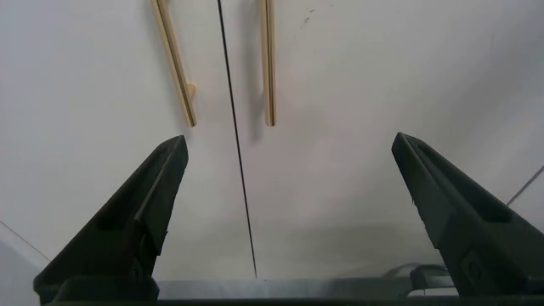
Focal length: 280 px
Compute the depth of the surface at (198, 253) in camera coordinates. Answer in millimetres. 501
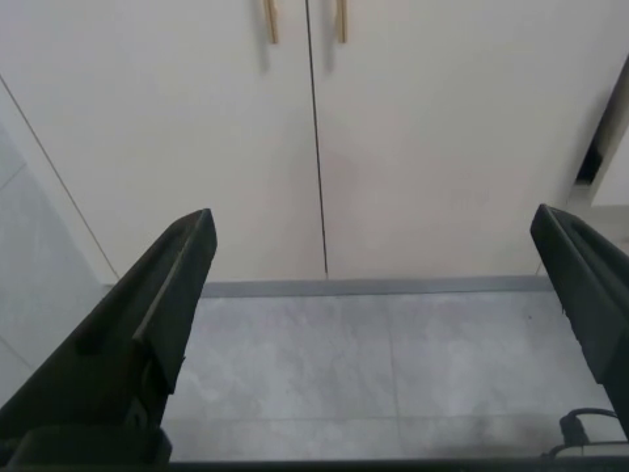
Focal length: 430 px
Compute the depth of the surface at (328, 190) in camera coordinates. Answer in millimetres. 707
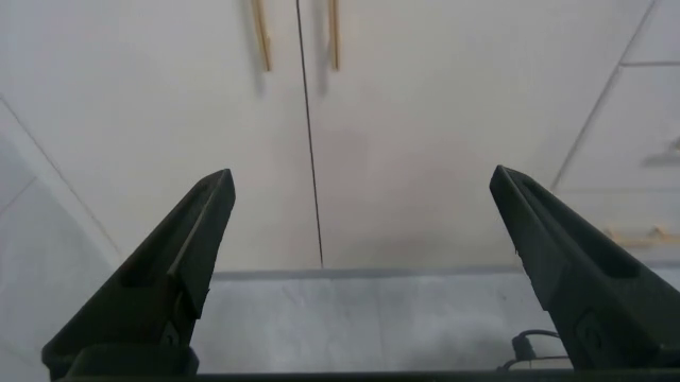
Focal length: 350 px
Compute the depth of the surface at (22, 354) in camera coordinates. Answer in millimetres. 512
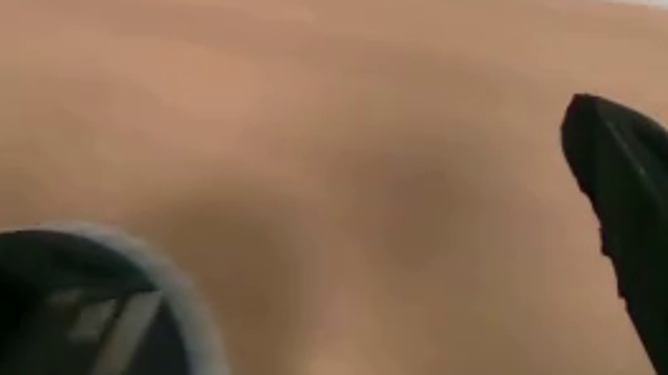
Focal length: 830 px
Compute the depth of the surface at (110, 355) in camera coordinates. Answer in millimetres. 281
